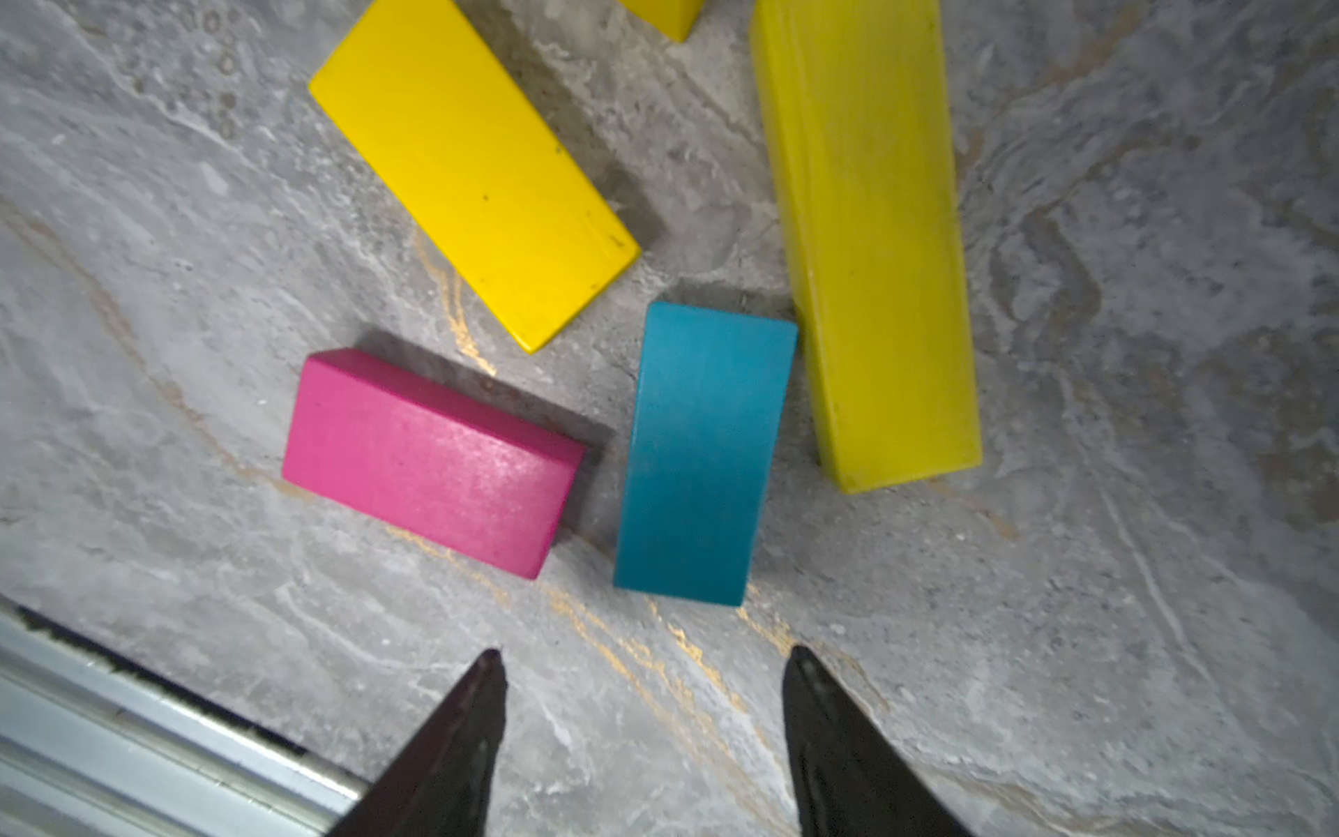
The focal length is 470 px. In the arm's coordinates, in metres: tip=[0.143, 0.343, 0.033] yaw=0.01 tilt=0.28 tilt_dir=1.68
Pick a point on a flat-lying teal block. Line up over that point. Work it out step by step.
Flat-lying teal block: pixel (713, 376)
Where the gripper would land: (656, 597)
Offset right in the picture ≈ 0.012 m
Offset up in the picture ≈ 0.056 m
Picture right, in the arm's axes = (cos(yaw), sin(yaw)) = (cos(0.01), sin(0.01)) = (1.000, 0.010)
Picture up, in the arm's axes = (-sin(yaw), cos(yaw)) = (-0.010, 1.000)
Move = offset right · picture right + offset up · picture up = 0.012 · (1.000, 0.010) + 0.056 · (-0.010, 1.000) = (0.011, 0.056) m
New position = tip + move = (0.143, 0.343) + (0.011, 0.056) = (0.154, 0.399) m
Length of the move = √(0.011² + 0.056²) = 0.057 m
Lined up already (within 0.02 m)? 0.057 ≥ 0.02, so no
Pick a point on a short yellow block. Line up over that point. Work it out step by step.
Short yellow block: pixel (415, 91)
Where the gripper would land: (656, 597)
Offset right in the picture ≈ -0.045 m
Offset up in the picture ≈ 0.104 m
Picture right, in the arm's axes = (cos(yaw), sin(yaw)) = (cos(0.01), sin(0.01)) = (1.000, 0.010)
Picture up, in the arm's axes = (-sin(yaw), cos(yaw)) = (-0.010, 1.000)
Move = offset right · picture right + offset up · picture up = -0.045 · (1.000, 0.010) + 0.104 · (-0.010, 1.000) = (-0.046, 0.104) m
New position = tip + move = (0.143, 0.343) + (-0.046, 0.104) = (0.097, 0.447) m
Length of the move = √((-0.046)² + 0.104²) = 0.114 m
Lined up already (within 0.02 m)? 0.114 ≥ 0.02, so no
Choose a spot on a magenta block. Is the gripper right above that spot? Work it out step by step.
Magenta block: pixel (397, 446)
Where the gripper would land: (656, 597)
Offset right in the picture ≈ -0.057 m
Offset up in the picture ≈ 0.041 m
Picture right, in the arm's axes = (cos(yaw), sin(yaw)) = (cos(0.01), sin(0.01)) = (1.000, 0.010)
Picture up, in the arm's axes = (-sin(yaw), cos(yaw)) = (-0.010, 1.000)
Move = offset right · picture right + offset up · picture up = -0.057 · (1.000, 0.010) + 0.041 · (-0.010, 1.000) = (-0.057, 0.040) m
New position = tip + move = (0.143, 0.343) + (-0.057, 0.040) = (0.086, 0.383) m
Length of the move = √((-0.057)² + 0.040²) = 0.070 m
Lined up (within 0.02 m)? 0.070 ≥ 0.02, so no
